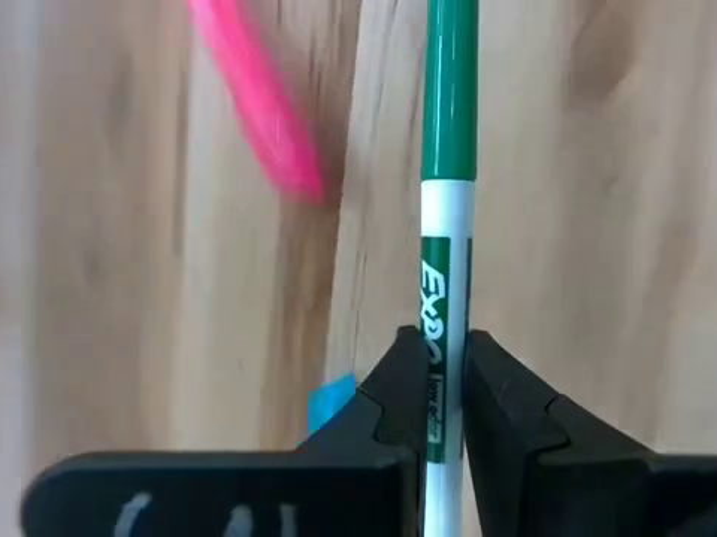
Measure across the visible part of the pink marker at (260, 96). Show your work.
Real span ≈ 1.3 cm
Edge pixels: (236, 109), (282, 86)
Span in pixels = √((282 - 236)² + (109 - 86)²) = 51 px
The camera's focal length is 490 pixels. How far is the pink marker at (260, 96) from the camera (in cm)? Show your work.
Distance = focal length · real span / span in pixels = 490 · 1.3 / 51 = 12.5 cm
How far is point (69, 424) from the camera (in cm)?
14.0
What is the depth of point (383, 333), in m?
0.136
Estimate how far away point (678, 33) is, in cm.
12.5
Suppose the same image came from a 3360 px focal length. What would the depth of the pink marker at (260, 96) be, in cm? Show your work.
Distance = focal length · real span / span in pixels = 3360 · 1.3 / 51 = 85.6 cm
